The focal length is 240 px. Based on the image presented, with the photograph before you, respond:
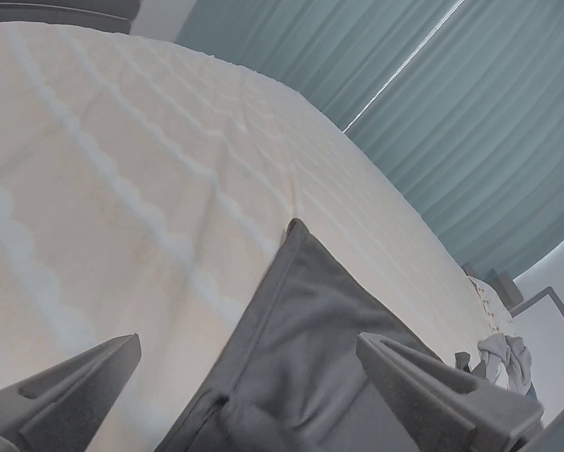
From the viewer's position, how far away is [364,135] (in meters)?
1.462

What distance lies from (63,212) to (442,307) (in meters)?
0.639

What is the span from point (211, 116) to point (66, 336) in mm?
301

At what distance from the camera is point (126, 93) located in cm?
20.5

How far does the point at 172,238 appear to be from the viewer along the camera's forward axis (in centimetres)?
14.3

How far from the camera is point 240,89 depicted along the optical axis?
48.0 cm

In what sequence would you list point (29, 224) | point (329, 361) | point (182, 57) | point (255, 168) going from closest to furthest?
point (29, 224) → point (329, 361) → point (255, 168) → point (182, 57)

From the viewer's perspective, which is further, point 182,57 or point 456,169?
point 456,169

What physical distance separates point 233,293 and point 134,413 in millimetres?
92

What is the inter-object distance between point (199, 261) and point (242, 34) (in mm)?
1981

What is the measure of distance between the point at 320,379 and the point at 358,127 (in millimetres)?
1577

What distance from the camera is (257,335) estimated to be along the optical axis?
13.9 cm

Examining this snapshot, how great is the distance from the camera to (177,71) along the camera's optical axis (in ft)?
1.074

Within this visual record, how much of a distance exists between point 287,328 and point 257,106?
1.460 feet

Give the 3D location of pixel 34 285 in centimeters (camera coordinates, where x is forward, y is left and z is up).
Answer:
(7.1, 11.3, -2.8)

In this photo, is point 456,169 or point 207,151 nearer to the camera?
point 207,151

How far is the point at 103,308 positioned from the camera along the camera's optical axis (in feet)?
0.299

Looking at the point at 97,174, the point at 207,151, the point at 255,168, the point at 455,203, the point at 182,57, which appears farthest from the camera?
the point at 455,203

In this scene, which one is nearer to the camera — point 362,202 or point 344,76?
point 362,202

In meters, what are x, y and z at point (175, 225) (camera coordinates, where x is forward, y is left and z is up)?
(0.150, 0.072, 0.000)

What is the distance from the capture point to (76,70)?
6.58 inches

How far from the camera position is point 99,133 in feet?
0.489

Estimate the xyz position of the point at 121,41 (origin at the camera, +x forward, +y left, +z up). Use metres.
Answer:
(0.261, 0.244, 0.298)
